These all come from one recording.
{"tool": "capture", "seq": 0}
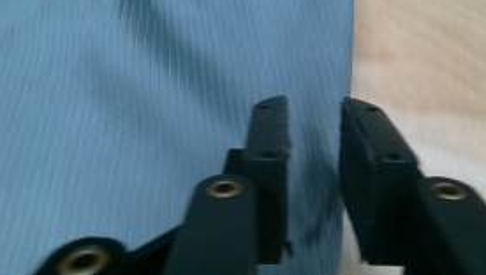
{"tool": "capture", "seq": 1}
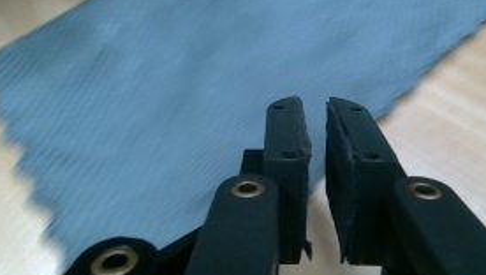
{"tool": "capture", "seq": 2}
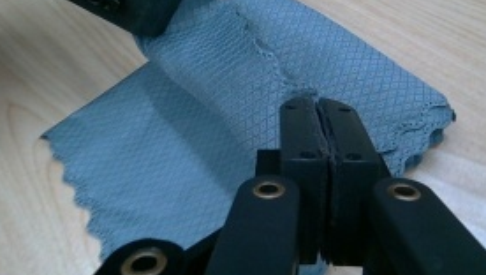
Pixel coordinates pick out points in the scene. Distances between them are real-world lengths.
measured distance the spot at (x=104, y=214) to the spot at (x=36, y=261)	3 cm
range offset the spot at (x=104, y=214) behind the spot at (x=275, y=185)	9 cm
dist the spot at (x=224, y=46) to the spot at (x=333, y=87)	4 cm
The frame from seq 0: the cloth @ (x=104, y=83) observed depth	15 cm
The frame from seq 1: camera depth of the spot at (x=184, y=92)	15 cm
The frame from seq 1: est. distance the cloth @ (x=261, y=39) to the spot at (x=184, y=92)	4 cm
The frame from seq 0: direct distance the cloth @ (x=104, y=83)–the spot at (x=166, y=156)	4 cm
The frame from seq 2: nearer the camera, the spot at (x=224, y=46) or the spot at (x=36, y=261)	the spot at (x=224, y=46)
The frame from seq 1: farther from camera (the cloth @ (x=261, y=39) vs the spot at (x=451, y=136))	the cloth @ (x=261, y=39)
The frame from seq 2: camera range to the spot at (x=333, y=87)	13 cm
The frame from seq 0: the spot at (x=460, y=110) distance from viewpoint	13 cm
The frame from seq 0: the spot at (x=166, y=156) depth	14 cm
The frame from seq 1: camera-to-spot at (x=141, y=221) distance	12 cm
